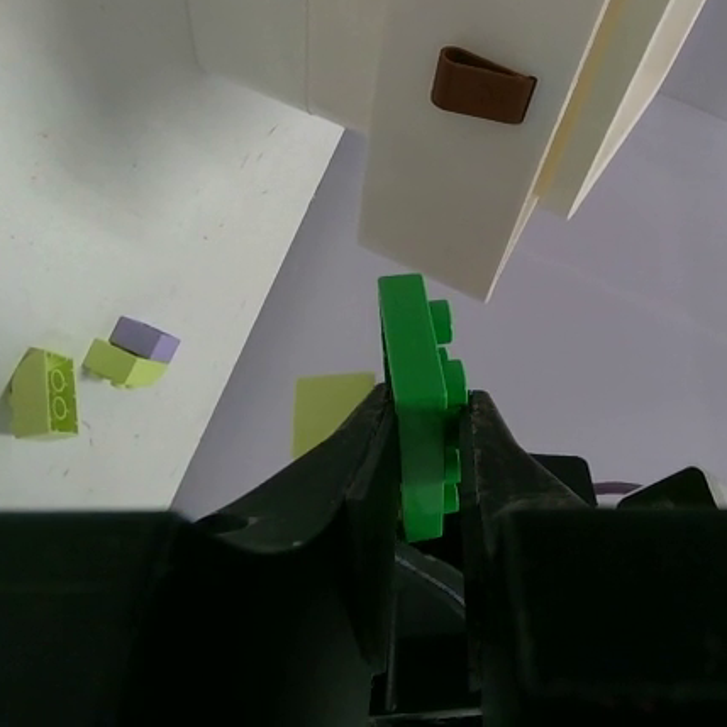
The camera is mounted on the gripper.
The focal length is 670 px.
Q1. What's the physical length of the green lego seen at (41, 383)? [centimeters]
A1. The true length of the green lego seen at (41, 383), not its pixel size, is 4.9 cm.

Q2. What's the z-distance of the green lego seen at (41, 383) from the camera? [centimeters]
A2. Measured from the camera, the green lego seen at (41, 383) is 36.8 cm away.

